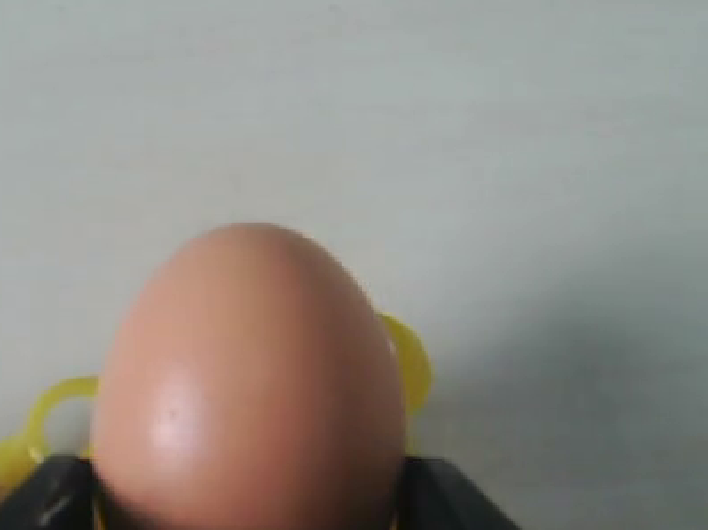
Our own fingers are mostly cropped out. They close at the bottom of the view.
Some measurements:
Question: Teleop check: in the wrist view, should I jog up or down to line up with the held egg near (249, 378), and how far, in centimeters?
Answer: up by 2.6 centimeters

